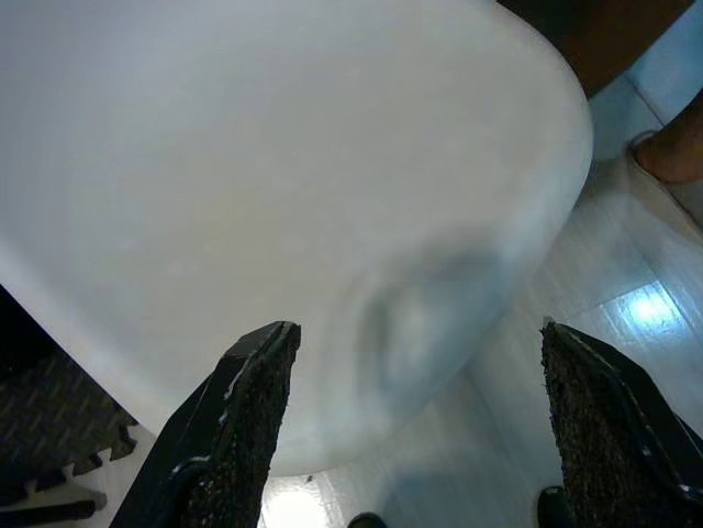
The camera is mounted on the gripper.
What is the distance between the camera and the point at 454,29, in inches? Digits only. 15.5
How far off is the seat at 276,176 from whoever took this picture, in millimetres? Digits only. 349
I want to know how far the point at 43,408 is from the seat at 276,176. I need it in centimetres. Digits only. 53.6
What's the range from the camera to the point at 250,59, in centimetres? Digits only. 38.6
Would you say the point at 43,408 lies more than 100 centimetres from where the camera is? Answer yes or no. No
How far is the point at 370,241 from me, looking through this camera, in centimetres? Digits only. 33.3
